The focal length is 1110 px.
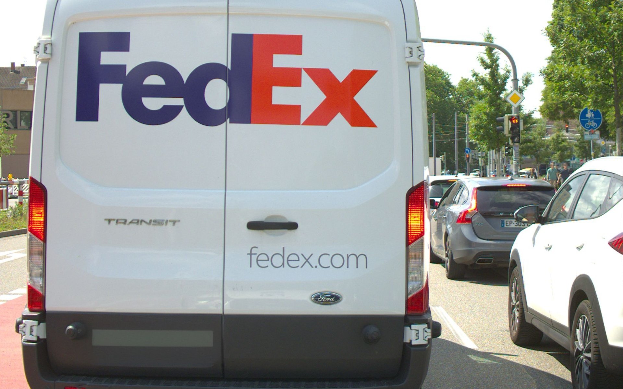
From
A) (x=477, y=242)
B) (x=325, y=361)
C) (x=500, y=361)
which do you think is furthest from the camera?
(x=477, y=242)

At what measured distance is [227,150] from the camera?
5190 mm

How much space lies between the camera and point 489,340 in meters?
10.3

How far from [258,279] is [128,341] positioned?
2.25 feet

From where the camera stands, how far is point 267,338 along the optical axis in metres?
5.08

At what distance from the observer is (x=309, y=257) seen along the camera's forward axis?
16.8 feet

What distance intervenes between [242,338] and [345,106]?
1.17 meters

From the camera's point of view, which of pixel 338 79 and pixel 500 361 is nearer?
pixel 338 79

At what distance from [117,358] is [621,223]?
350 centimetres

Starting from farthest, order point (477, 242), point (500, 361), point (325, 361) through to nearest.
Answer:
point (477, 242) → point (500, 361) → point (325, 361)

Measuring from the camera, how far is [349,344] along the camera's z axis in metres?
5.13

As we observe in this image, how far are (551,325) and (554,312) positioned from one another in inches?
12.1

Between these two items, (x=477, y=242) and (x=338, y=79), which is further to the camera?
(x=477, y=242)

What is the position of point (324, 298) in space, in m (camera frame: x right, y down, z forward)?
(0.07, 0.50, 5.12)

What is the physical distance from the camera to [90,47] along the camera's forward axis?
207 inches

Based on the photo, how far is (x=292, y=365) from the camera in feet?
16.8

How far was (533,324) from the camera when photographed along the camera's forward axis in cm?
953

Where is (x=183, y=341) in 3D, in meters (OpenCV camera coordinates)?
(-0.58, 0.69, 5.12)

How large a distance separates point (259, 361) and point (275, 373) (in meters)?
0.09

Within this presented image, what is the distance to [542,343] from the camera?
31.4 ft

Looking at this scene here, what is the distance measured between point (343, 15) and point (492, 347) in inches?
211

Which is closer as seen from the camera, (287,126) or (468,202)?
(287,126)

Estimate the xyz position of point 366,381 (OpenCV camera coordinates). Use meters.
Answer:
(0.26, 0.88, 5.15)
